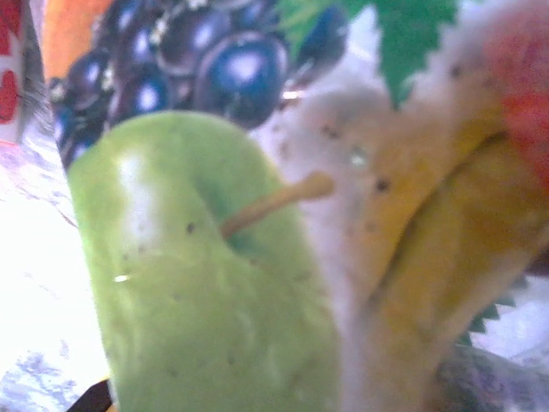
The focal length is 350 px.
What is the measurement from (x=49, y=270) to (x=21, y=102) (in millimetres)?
128

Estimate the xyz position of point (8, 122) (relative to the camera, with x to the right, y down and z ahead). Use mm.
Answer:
(-191, -60, 248)

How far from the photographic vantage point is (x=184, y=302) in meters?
0.042

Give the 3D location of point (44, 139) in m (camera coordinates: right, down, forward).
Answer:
(-0.174, -0.050, 0.261)

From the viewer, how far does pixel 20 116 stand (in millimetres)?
258

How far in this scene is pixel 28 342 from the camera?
0.897 ft

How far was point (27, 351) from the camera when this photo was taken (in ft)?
0.899

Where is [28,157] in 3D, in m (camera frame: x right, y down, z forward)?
(-0.188, -0.037, 0.264)

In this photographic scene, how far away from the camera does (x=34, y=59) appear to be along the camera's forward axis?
255 mm

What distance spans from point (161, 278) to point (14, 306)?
0.307 metres

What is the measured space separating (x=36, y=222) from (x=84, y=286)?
0.201 ft

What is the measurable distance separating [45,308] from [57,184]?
9.7 centimetres

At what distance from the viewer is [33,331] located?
0.894 ft

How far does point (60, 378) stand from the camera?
0.272 meters

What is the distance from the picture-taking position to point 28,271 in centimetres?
27.0

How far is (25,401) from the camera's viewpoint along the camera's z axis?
0.277m
